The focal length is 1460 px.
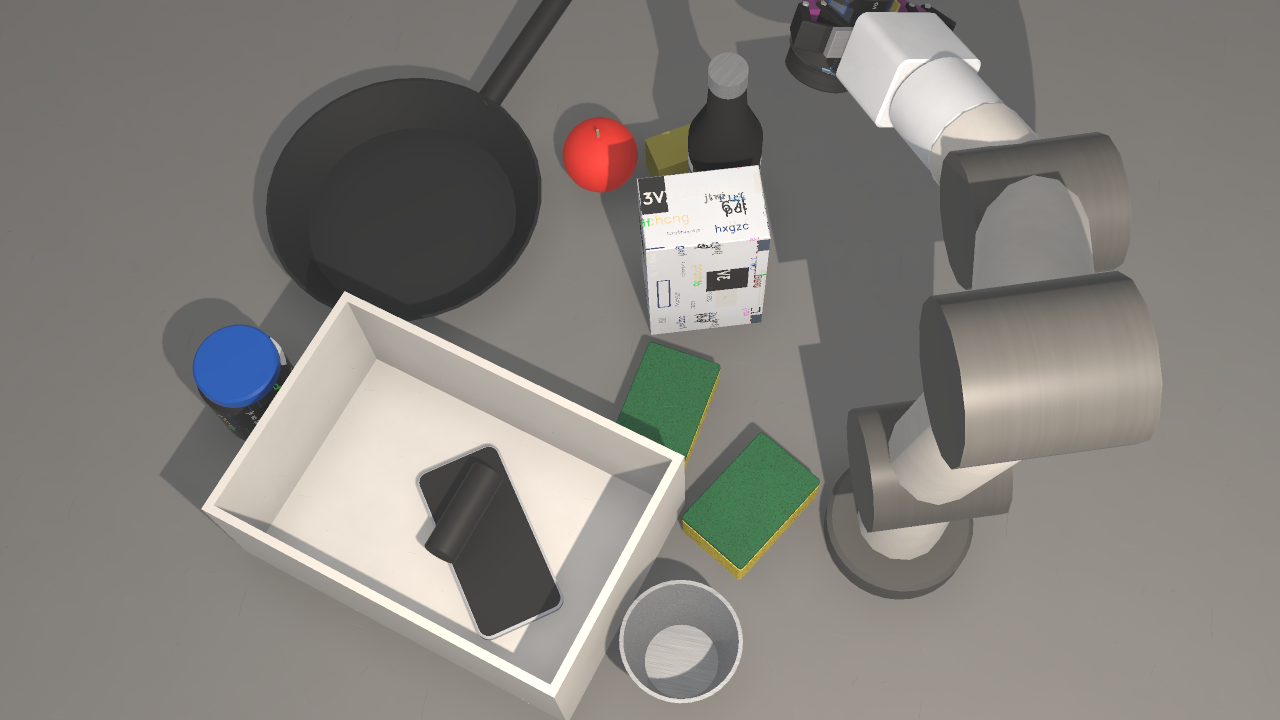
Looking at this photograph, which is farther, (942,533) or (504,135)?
(504,135)

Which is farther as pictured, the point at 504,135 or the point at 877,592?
the point at 504,135

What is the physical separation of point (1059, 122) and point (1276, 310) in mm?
250

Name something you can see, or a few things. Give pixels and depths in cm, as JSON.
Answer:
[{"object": "jar", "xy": [240, 375], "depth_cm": 114.9}, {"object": "cup", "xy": [681, 641], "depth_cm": 114.8}]

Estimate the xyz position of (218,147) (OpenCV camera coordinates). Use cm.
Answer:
(-38.7, -19.5, 134.0)

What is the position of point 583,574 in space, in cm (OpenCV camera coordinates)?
(-4.5, 17.2, 117.3)

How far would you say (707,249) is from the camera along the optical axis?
111.6 centimetres

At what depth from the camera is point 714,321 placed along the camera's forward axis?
4.076ft

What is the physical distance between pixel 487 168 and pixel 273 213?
19.3 cm

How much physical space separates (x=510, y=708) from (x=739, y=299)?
37.7 cm

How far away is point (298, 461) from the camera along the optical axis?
1.192m

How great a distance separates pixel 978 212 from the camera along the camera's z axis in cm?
88.0

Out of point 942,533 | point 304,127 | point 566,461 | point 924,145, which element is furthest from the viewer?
point 304,127

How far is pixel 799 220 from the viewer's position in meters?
1.292

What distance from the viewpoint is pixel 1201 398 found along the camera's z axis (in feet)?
3.991

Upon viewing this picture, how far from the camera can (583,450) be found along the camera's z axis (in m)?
1.181

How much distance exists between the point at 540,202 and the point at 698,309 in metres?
0.169

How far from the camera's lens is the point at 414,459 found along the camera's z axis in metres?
1.215
